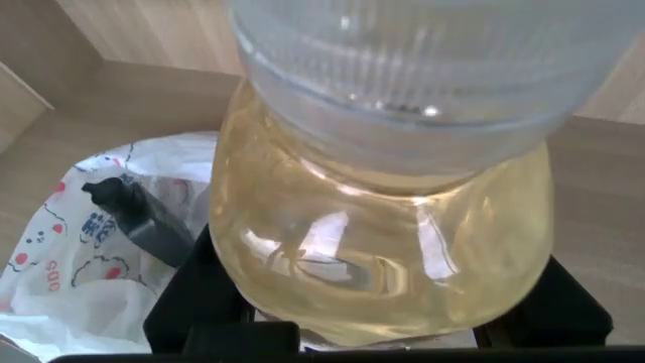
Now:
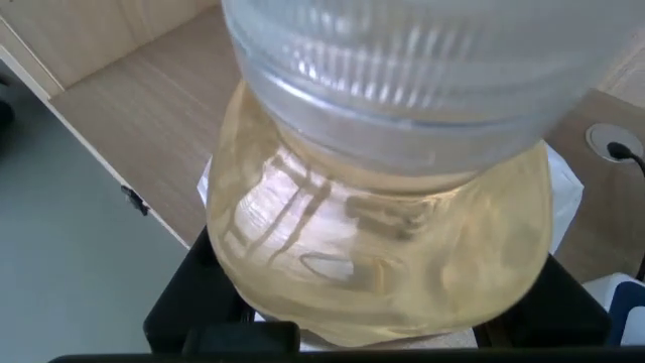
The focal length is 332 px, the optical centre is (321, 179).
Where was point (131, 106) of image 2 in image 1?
out of view
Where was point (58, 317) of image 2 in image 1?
out of view
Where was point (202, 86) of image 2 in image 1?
[29, 204]
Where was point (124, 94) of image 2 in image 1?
out of view
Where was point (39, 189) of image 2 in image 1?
out of view
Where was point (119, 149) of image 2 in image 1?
out of view
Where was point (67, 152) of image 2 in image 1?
out of view
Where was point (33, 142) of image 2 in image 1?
out of view
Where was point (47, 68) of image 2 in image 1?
out of view
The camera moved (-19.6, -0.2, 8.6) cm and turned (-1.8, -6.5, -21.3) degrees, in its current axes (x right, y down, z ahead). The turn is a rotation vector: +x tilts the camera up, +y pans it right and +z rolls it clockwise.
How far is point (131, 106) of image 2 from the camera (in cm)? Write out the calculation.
Match in image 1: out of view, so can't triangulate
Depth ~ 42.4 cm
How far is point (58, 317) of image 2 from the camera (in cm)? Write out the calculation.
Match in image 1: out of view, so can't triangulate
Depth ~ 96.5 cm
